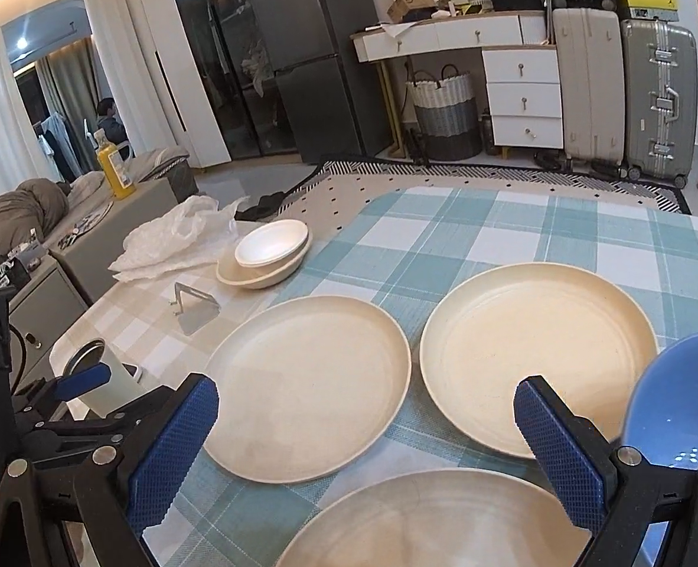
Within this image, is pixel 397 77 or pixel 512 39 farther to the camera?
pixel 397 77

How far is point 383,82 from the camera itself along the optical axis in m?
1.816

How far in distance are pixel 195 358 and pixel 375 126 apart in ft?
5.939

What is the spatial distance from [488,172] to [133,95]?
299.9 cm

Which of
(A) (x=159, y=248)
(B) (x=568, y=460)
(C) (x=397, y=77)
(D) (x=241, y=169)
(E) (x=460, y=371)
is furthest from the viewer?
(D) (x=241, y=169)

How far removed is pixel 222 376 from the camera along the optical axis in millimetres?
351

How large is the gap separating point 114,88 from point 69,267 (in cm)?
269.4

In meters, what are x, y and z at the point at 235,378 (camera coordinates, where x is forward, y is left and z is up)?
(0.357, 0.119, -0.099)

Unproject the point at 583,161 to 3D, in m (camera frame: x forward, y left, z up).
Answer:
(1.355, -1.083, 0.566)

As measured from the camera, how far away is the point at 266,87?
2.156m

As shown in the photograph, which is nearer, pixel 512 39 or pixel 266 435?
pixel 266 435

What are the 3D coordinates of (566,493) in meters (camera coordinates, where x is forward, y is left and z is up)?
(0.066, -0.053, -0.052)

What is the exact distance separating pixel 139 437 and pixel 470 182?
165.7cm

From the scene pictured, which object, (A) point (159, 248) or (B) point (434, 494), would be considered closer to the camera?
(B) point (434, 494)

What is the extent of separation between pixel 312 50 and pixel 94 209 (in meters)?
1.381

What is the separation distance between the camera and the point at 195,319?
620 mm

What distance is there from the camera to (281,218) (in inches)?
68.86

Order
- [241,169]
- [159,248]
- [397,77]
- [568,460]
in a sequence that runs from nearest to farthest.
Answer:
[568,460], [159,248], [397,77], [241,169]

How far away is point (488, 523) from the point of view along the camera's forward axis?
0.176 meters

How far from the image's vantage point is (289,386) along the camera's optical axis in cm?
33.4

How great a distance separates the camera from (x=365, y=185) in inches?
69.90

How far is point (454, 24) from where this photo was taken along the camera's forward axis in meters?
1.284

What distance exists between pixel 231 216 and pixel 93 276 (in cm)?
50.9
